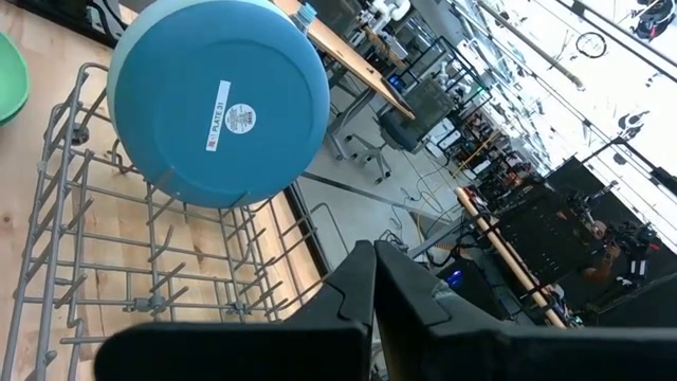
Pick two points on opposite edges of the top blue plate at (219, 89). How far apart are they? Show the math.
True size ≈ 23.0 cm
Opposite edges: (109, 103), (328, 103)
Size in the image = 328 - 109 = 219 px
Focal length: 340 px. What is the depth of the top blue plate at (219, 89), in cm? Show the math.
Depth = focal length * true size / size in the image = 340 * 23.0 / 219 = 35.7 cm
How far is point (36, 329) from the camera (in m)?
0.284
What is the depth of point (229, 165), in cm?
40.4
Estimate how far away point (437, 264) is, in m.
3.105
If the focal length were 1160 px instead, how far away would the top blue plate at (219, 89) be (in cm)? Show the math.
Depth = focal length * true size / size in the image = 1160 * 23.0 / 219 = 121.8 cm
